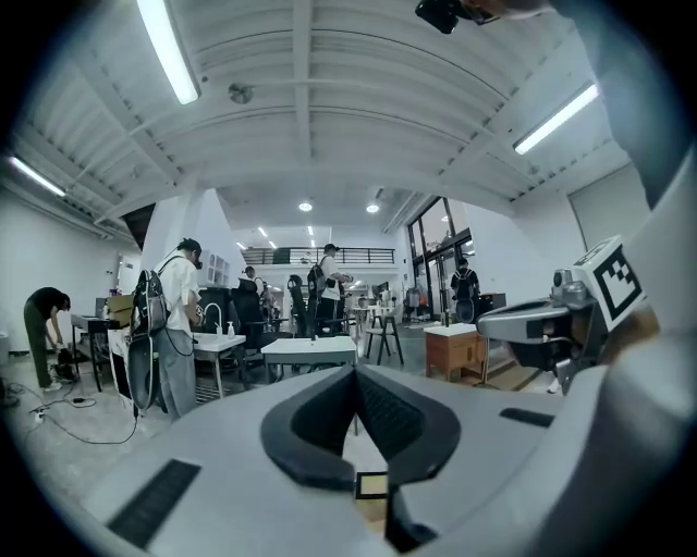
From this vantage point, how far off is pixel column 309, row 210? 644 centimetres.
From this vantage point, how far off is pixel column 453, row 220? 433 centimetres.
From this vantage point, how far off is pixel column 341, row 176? 182 centimetres.
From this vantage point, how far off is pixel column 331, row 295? 234 centimetres.
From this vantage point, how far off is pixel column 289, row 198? 563 centimetres.
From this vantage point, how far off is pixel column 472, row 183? 201 centimetres.
